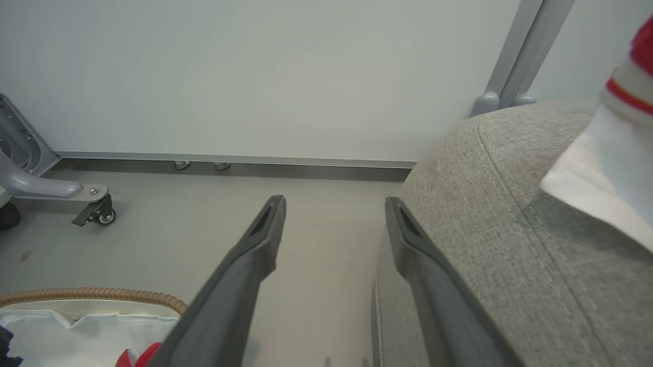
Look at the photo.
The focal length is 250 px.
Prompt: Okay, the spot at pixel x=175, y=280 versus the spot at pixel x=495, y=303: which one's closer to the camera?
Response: The spot at pixel x=495, y=303

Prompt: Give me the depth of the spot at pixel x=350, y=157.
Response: 53.1 cm

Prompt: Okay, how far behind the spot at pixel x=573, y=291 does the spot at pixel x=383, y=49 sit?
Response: 29.2 cm

